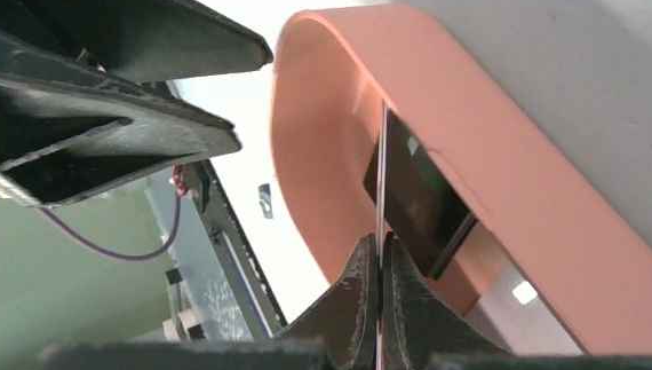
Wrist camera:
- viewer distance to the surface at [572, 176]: 4.9 in
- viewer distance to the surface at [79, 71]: 6.5 in
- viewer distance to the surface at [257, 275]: 18.7 in
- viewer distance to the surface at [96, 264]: 69.9 in
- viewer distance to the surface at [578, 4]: 4.6 in
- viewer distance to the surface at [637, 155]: 4.5 in
